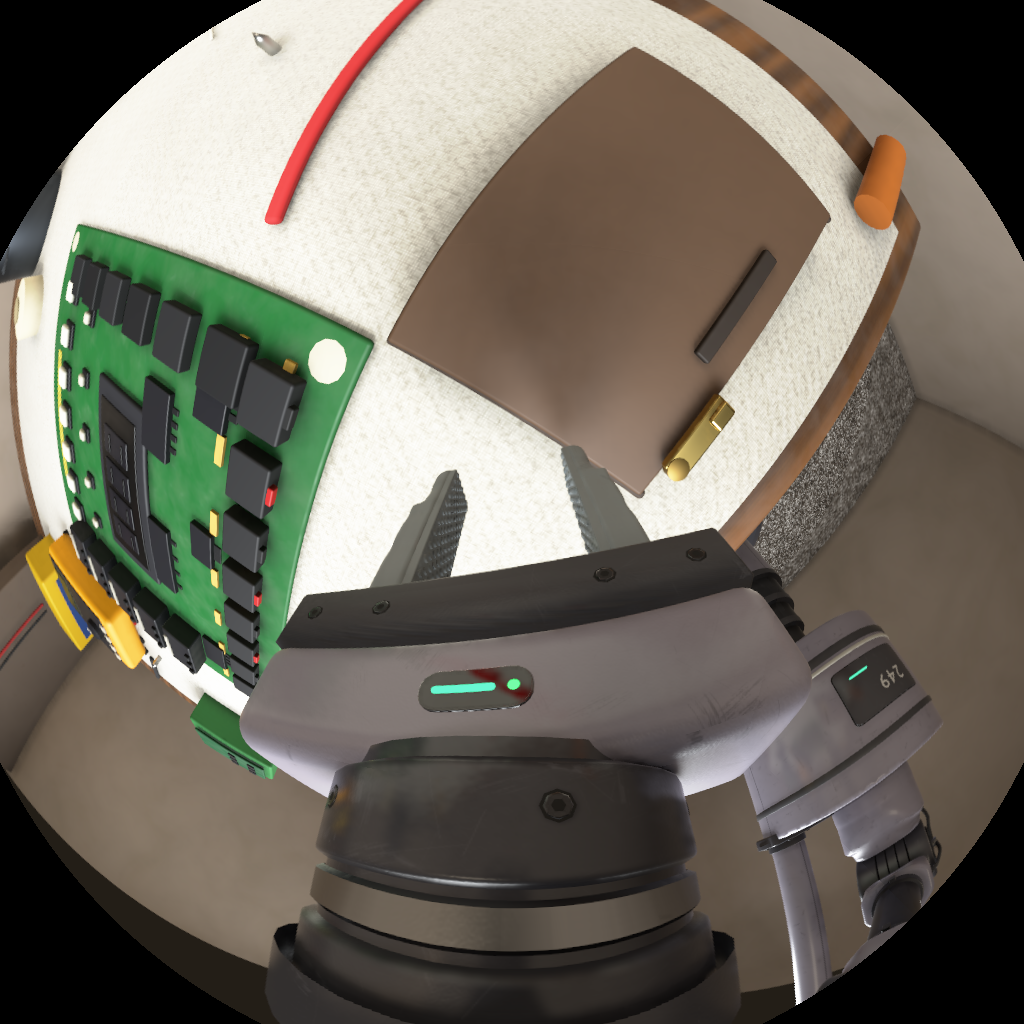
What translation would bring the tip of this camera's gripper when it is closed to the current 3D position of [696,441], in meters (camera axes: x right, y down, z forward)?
(0.115, -0.026, 0.005)

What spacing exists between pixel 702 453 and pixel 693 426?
19 mm

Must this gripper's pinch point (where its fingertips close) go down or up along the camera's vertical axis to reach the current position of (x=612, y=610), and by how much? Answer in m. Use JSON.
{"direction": "down", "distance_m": 0.036}

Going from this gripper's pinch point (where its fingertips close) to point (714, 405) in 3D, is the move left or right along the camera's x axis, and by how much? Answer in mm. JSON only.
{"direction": "right", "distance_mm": 124}

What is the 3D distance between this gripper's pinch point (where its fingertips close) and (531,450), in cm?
8.3

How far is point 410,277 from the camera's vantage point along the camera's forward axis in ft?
0.652

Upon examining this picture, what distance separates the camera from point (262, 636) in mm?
382

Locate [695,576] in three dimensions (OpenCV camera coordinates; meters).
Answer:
(0.036, 0.013, 0.060)

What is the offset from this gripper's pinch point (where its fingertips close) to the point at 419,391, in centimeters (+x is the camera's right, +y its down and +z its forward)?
(-7.0, -7.2, 5.5)

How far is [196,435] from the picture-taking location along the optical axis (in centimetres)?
24.3

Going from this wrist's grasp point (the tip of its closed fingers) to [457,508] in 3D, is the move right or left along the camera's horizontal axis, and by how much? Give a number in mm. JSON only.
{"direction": "left", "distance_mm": 27}

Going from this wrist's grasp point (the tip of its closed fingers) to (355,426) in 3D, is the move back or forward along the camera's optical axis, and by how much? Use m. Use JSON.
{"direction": "forward", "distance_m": 0.068}

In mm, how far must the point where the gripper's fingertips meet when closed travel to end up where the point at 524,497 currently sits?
96

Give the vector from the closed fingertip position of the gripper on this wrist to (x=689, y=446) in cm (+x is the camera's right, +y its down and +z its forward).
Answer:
(11.0, -2.2, 0.7)

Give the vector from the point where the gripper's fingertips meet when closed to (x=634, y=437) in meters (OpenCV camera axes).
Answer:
(0.077, -0.029, 0.018)

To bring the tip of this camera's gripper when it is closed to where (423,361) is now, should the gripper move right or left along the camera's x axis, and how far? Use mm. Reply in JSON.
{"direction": "left", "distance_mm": 54}

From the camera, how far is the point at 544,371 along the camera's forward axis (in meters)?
0.185

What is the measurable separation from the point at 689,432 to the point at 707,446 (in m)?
0.016

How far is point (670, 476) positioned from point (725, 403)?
0.193 feet

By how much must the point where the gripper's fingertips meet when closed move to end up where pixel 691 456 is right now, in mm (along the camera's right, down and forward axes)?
(113, -17, 10)
